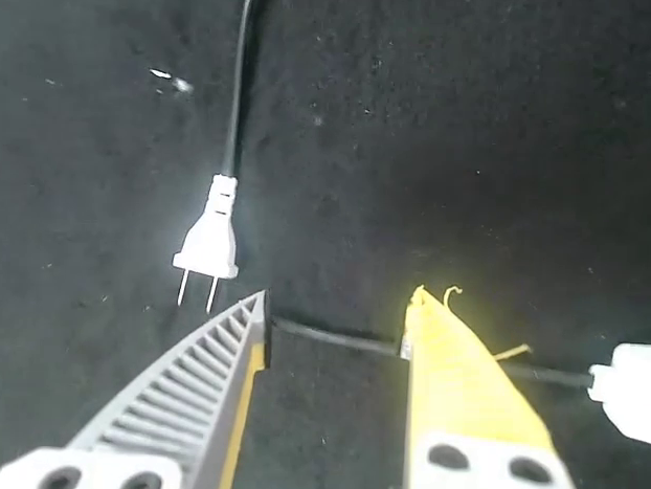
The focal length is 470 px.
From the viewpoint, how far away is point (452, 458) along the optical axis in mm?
77

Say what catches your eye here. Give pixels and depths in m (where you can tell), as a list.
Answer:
- thin black cable (329, 334)
- loose white two-prong plug (207, 246): 0.182 m

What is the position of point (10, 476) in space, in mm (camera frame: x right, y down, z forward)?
(-45, 33, 67)

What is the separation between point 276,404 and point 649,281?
146 millimetres

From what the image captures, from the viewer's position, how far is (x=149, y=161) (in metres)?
0.19

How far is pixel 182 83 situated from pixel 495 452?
0.17 m

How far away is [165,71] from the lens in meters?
0.19

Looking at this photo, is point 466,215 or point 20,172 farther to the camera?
point 20,172

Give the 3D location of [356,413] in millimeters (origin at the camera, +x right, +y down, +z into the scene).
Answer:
(12, 67, 192)

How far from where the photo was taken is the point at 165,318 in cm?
20.1

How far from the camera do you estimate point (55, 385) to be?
0.709 feet

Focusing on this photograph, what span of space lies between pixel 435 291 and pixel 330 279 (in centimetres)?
4.0

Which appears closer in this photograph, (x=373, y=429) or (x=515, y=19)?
(x=515, y=19)

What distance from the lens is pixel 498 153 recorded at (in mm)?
169

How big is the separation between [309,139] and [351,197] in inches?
1.07

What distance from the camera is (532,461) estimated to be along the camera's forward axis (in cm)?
7.5

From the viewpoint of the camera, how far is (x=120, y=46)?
0.19m
